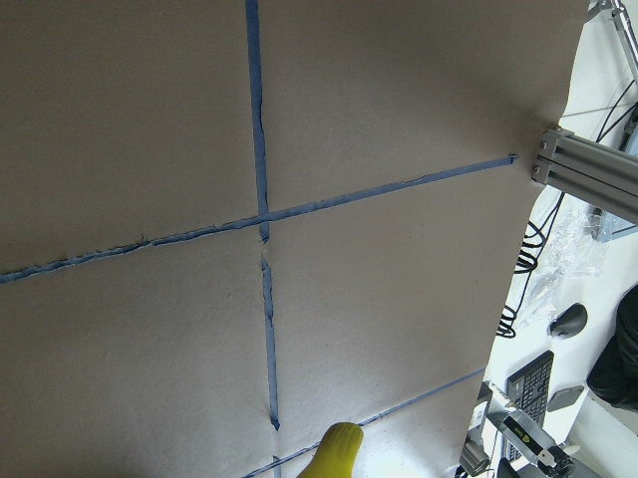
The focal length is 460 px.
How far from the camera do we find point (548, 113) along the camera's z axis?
1.868 feet

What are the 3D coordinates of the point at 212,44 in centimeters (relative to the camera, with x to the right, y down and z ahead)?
(-8.0, -14.9, 35.0)

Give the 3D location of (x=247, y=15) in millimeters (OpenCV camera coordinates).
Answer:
(-55, -172, 352)

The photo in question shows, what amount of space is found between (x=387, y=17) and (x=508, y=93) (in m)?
0.193

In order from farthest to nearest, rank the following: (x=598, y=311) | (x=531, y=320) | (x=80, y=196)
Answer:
(x=598, y=311), (x=531, y=320), (x=80, y=196)

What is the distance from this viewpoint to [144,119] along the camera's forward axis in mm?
351

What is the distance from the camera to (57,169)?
33.8 cm

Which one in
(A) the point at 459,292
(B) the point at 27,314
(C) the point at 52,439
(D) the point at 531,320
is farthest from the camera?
(D) the point at 531,320

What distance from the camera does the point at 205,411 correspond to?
533mm

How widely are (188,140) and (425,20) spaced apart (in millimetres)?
243

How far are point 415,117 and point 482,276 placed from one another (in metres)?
0.301

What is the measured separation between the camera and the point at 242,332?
502 millimetres

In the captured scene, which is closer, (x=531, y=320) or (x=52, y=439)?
(x=52, y=439)

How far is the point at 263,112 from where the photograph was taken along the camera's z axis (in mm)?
395

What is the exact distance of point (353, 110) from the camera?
1.430 feet

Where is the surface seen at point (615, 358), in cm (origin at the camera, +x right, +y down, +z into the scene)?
(85.0, 33.5, 132.7)

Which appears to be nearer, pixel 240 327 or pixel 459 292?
pixel 240 327

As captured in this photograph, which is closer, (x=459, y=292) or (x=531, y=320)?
(x=459, y=292)

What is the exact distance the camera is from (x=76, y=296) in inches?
15.42

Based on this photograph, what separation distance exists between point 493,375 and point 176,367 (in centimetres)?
82.9

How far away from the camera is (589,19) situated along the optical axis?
0.654m

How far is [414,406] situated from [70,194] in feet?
2.023

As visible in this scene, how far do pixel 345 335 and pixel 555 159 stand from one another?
1.110ft
